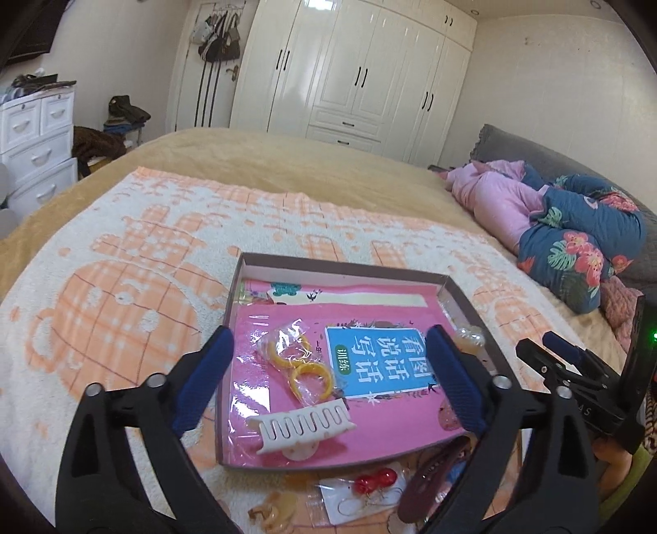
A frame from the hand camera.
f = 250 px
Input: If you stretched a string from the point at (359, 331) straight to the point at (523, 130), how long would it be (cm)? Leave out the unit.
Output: 231
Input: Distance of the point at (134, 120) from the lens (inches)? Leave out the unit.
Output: 52
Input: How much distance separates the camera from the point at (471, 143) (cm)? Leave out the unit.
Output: 210
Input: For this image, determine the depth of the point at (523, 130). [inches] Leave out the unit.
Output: 56
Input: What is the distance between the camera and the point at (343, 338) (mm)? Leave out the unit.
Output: 256
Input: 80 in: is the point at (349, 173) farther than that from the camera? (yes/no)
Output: no
